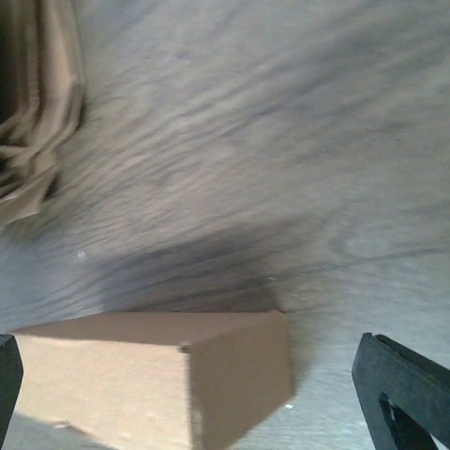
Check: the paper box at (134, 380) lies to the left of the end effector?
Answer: Yes.
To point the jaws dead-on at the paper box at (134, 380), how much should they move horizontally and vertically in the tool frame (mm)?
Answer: Move 25 millimeters left and 68 millimeters down.
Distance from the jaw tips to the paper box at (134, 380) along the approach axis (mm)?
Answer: About 53 millimeters, forward only.
